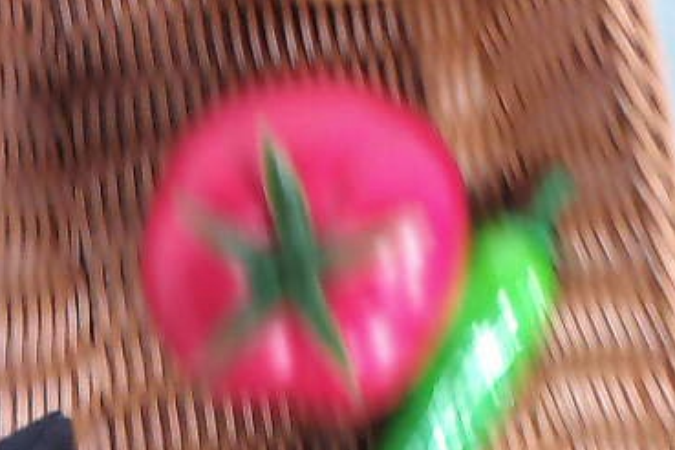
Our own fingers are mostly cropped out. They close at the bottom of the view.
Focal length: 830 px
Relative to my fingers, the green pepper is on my right.
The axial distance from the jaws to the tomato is 65 mm.
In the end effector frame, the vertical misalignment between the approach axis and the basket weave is 38 mm up.
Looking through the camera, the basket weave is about 243 mm away.
